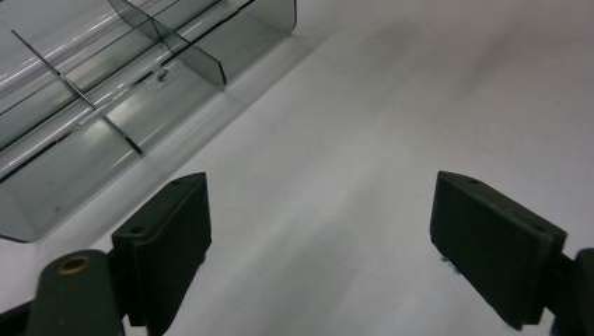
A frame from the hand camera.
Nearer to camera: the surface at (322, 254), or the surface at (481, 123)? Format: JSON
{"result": "surface at (322, 254)"}
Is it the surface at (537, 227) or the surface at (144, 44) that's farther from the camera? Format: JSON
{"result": "surface at (144, 44)"}
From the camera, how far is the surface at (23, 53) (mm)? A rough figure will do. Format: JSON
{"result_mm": 194}
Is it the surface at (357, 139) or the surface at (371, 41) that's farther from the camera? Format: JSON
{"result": "surface at (371, 41)"}
